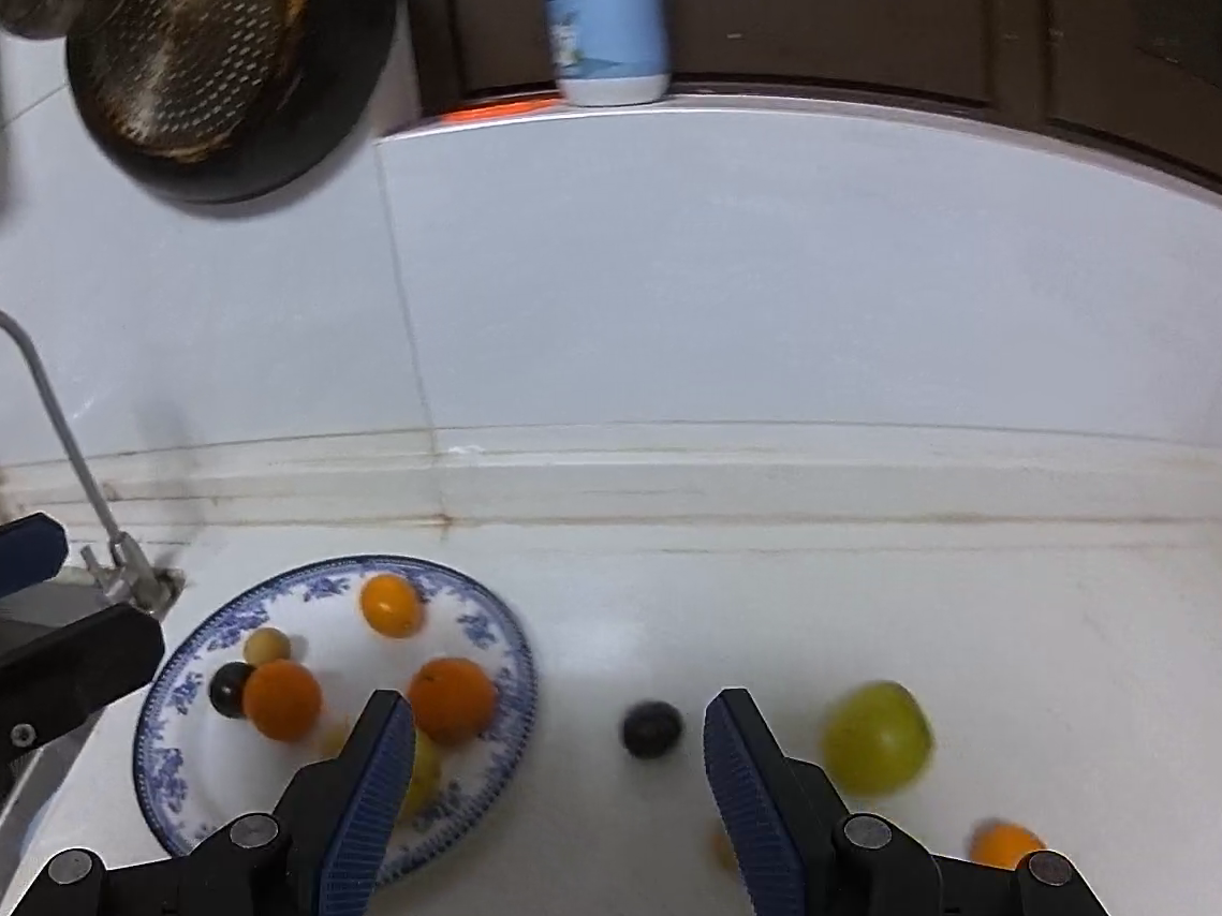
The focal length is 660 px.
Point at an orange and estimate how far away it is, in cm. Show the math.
Pixel: (451, 695)
Opposite edges: (427, 662), (473, 734)
Apparent span = √((473 - 427)² + (734 - 662)²) = 85 px
True span ≈ 3.9 cm
Distance = focal length × true span / apparent span = 660 × 3.9 / 85 = 30.3 cm
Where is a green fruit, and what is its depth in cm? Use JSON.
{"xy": [880, 738], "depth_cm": 23.2}
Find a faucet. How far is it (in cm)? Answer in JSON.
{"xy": [134, 584], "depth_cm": 40.2}
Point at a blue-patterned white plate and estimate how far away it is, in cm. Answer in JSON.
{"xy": [206, 768], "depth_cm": 28.9}
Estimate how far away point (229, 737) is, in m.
0.306
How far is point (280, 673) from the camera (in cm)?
29.9
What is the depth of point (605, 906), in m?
0.231
